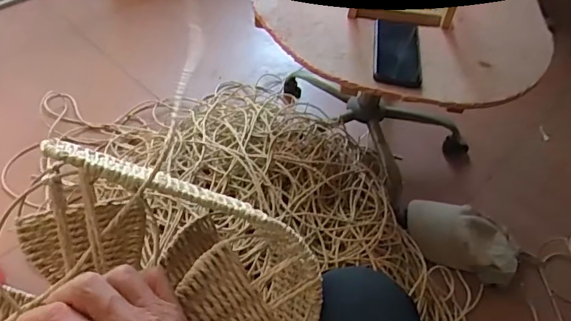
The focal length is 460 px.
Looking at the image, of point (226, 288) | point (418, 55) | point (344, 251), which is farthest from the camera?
point (344, 251)

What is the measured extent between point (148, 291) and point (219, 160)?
0.638 m

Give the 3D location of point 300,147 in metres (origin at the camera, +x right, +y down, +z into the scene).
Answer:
(0.032, -0.028, 0.966)

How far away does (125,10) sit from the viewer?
4.811ft

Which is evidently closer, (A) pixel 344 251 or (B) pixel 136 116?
(A) pixel 344 251

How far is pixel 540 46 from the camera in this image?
0.766 meters

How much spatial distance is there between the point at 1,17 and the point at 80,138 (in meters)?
0.571

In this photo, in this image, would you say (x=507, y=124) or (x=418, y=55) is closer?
(x=418, y=55)

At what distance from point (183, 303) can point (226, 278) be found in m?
0.040

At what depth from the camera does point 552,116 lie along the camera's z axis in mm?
1157

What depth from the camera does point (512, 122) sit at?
1.241 meters

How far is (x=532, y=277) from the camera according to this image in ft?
3.018

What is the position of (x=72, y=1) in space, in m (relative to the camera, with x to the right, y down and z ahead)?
(-0.675, -0.503, 1.453)

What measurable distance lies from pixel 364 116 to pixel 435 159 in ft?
0.704

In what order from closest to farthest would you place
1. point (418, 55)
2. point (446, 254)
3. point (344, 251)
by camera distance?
point (418, 55), point (344, 251), point (446, 254)

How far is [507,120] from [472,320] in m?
0.550

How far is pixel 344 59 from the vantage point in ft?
2.380

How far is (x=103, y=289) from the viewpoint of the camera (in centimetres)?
31.0

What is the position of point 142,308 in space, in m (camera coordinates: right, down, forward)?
(-0.101, 0.104, 0.322)

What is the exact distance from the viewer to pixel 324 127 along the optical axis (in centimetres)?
100.6

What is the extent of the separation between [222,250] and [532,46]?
660 millimetres

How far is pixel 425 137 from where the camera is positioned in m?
1.134

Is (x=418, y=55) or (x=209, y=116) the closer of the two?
(x=418, y=55)
